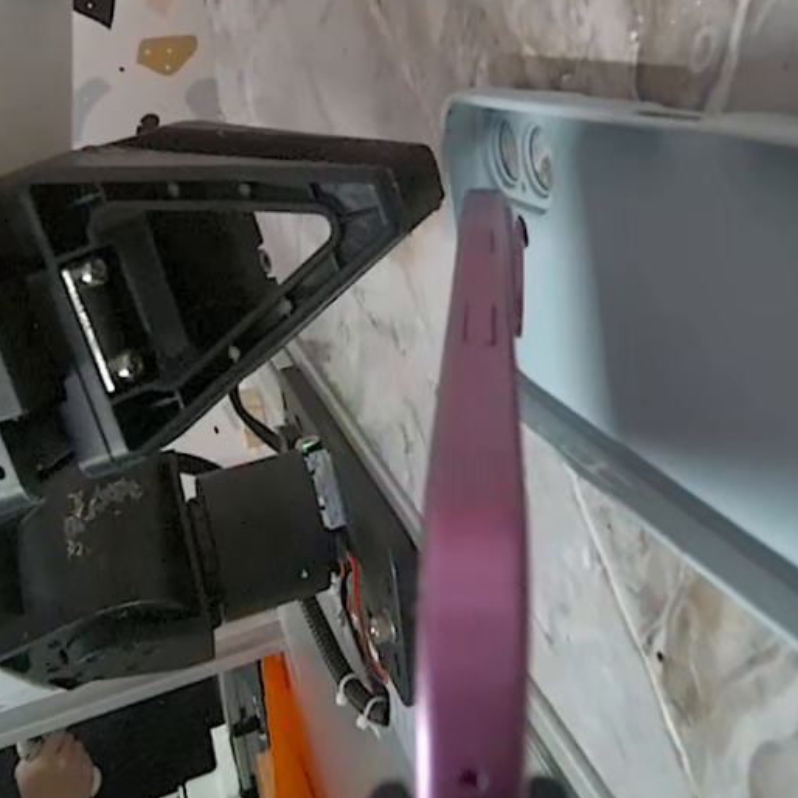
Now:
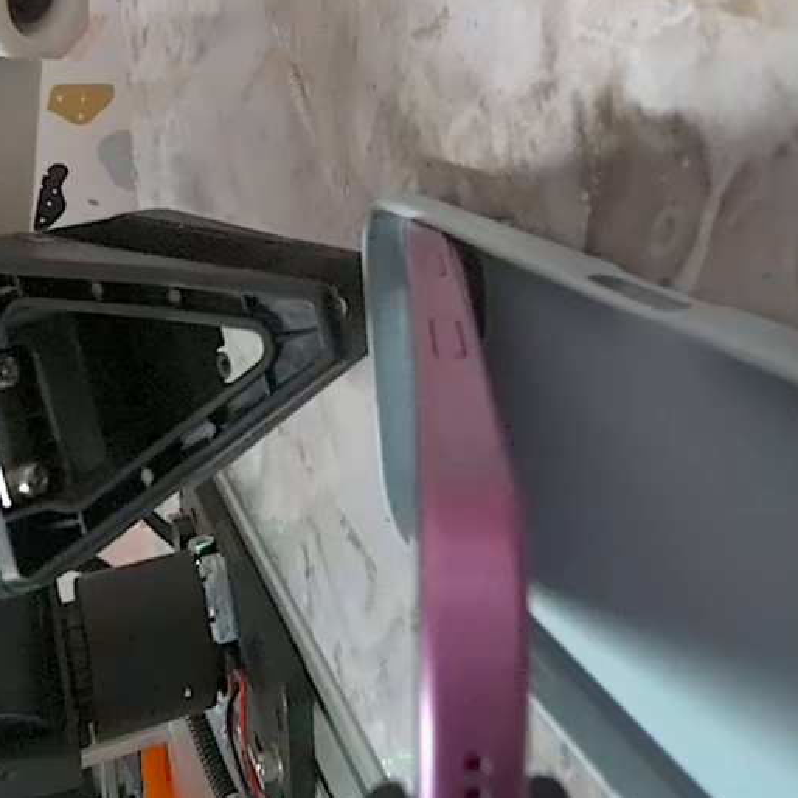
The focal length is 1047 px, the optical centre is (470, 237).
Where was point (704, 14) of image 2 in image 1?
out of view
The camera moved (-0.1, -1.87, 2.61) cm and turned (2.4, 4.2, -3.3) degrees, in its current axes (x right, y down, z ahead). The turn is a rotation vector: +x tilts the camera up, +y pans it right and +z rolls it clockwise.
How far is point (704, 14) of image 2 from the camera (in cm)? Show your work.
Match in image 1: out of view, so can't triangulate
Depth by eye ≈ 13.5 cm
